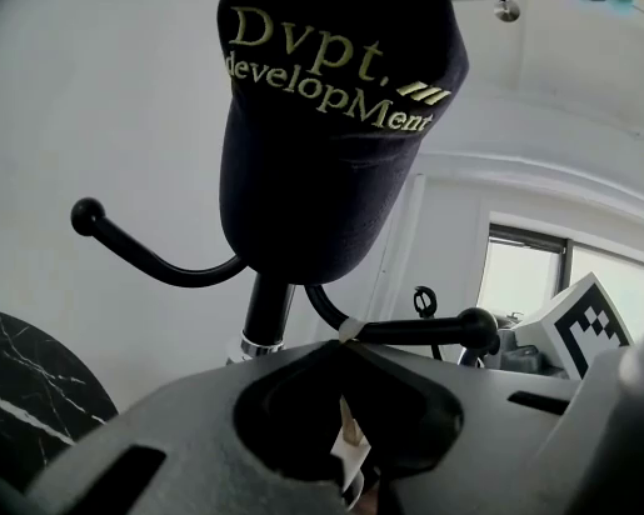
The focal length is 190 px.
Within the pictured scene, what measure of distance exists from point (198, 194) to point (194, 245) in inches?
7.03

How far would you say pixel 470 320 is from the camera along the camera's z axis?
89mm

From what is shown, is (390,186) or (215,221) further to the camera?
(215,221)

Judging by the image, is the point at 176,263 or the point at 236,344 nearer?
the point at 236,344

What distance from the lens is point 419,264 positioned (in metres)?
1.427

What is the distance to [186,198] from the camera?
54.9cm

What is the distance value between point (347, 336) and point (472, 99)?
2475 millimetres

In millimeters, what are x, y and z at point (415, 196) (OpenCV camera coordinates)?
(788, -514, 1430)

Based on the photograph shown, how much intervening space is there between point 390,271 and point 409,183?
806 millimetres

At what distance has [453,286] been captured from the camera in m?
1.305

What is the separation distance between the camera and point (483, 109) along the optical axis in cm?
114.9

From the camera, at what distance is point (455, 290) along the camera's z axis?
1.293 meters

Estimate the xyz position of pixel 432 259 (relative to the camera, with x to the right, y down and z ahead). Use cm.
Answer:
(89.6, 2.2, 139.2)

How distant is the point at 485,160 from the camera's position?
963 millimetres

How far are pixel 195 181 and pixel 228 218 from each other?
62.6 cm

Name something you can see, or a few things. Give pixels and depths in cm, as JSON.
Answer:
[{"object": "thin pale strip", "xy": [345, 331], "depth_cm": 11.3}]

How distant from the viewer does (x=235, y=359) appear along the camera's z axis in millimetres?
138
